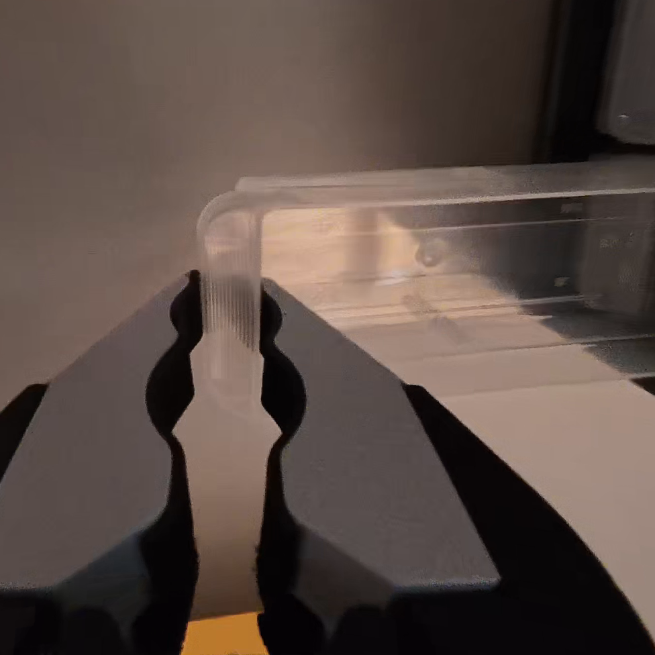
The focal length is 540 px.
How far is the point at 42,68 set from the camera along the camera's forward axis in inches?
7.16

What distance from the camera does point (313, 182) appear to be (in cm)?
15.9

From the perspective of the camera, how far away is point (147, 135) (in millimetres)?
200

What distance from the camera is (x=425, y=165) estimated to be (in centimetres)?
23.3

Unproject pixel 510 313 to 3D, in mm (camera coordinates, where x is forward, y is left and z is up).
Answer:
(196, -58, 5)

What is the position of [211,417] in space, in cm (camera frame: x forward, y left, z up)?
(25.4, 5.9, -4.3)

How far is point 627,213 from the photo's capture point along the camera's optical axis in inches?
7.34

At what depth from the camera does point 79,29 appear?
0.18 m

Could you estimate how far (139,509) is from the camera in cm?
6.9

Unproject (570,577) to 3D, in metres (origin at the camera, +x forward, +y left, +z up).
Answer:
(0.071, -0.028, -0.030)

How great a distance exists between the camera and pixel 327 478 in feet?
0.26

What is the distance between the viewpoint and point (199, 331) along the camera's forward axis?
125 mm
